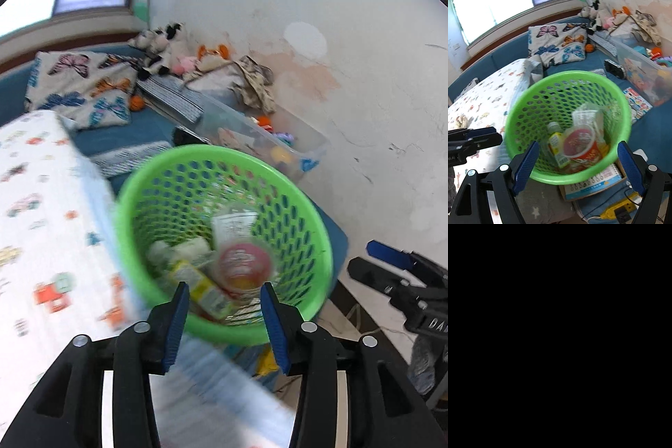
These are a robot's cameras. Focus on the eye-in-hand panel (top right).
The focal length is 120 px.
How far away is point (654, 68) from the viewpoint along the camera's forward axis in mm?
358

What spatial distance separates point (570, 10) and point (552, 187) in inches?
71.47

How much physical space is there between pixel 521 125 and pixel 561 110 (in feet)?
0.488

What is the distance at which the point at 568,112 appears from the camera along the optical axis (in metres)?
0.419

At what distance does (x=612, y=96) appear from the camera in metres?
0.251

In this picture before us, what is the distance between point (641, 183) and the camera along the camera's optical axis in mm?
57

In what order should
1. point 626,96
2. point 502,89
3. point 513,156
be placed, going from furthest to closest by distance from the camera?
point 626,96
point 502,89
point 513,156

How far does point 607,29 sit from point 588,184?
3.580 ft

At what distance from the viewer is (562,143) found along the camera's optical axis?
0.996ft

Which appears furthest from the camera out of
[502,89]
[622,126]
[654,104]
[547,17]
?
[547,17]

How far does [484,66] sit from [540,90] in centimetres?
133.0

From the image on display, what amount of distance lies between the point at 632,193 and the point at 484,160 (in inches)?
18.02

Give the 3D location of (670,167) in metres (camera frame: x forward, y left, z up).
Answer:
(0.292, -0.404, -0.220)

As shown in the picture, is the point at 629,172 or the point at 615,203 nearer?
the point at 629,172

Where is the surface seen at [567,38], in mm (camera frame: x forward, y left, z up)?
(1022, -46, 690)

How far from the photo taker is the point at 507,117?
0.989ft

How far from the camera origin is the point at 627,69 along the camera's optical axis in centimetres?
59.3

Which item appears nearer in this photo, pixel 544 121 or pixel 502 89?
pixel 544 121

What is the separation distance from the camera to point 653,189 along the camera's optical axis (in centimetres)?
4.5

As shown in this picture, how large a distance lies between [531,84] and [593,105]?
0.894 ft

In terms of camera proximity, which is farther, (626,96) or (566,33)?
(566,33)

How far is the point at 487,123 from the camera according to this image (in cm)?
32.1

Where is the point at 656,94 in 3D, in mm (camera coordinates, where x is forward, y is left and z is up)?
(433, -428, 80)
